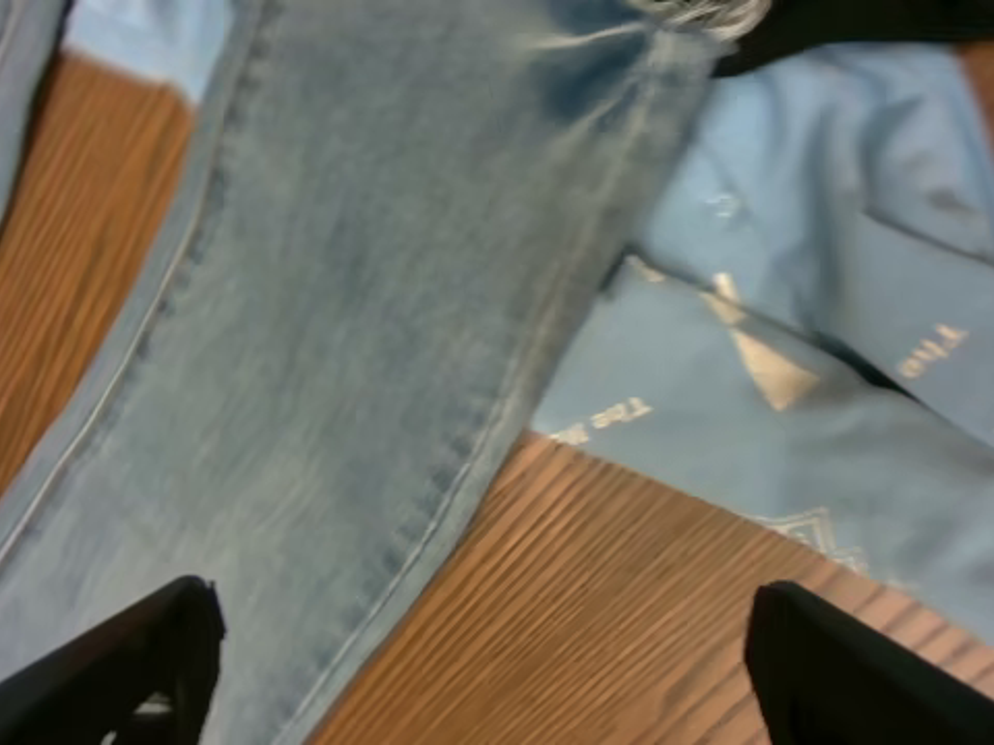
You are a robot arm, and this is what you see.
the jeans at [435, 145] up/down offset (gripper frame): up: 5 cm
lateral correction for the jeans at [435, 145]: left
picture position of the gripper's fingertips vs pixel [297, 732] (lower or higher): higher
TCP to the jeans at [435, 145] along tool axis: 13 cm
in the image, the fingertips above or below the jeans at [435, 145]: below
